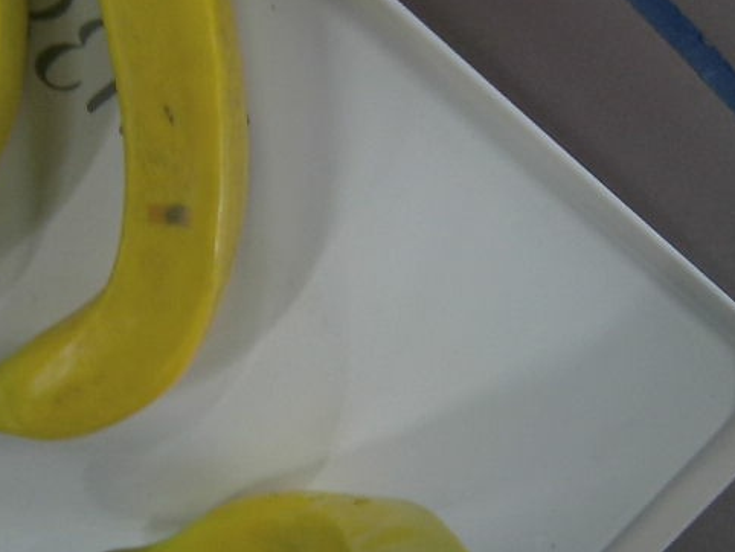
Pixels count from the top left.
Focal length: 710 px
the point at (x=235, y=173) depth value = 7.3 inches
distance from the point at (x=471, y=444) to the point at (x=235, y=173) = 5.3 inches
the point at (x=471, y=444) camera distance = 10.1 inches
